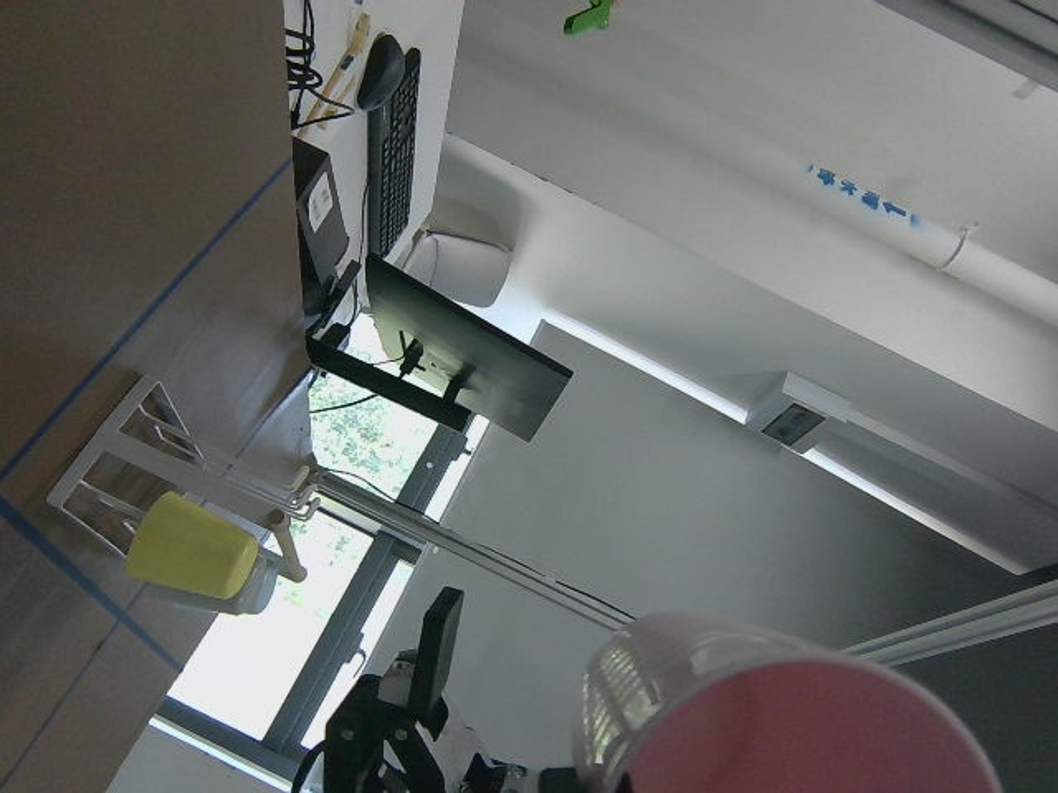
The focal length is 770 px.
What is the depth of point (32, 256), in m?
0.476
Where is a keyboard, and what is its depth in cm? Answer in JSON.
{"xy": [390, 123], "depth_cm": 121.0}
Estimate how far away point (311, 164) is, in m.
0.912
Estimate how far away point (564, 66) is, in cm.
241.9
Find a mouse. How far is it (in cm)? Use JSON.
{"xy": [384, 70], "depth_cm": 107.2}
